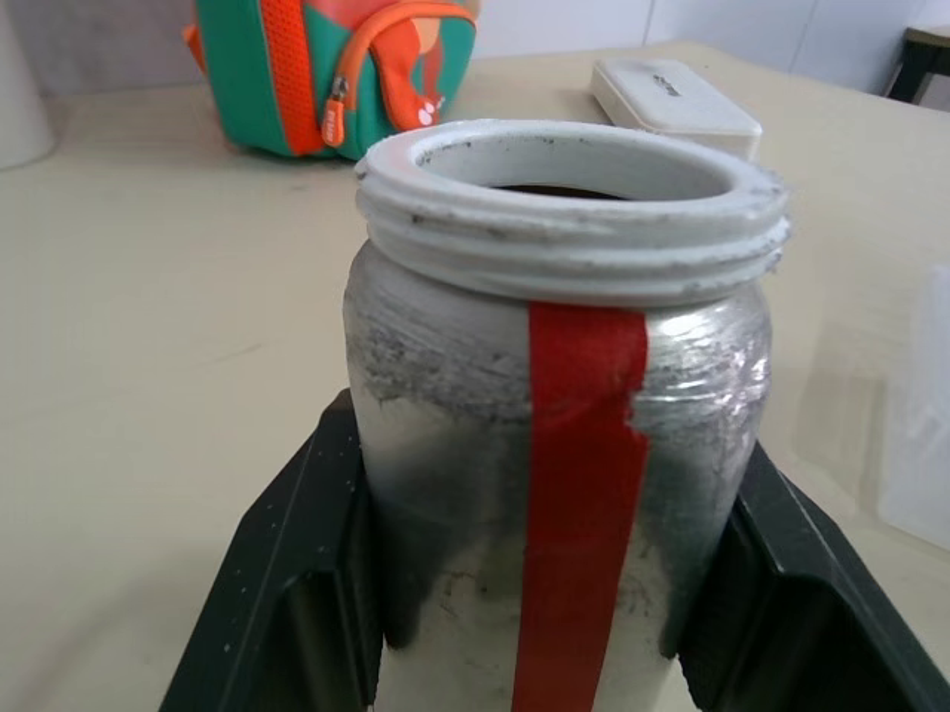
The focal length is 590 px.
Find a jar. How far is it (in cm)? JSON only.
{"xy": [558, 349], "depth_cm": 5.3}
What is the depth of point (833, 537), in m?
0.061
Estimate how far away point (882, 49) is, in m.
0.983
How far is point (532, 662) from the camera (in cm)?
6.5
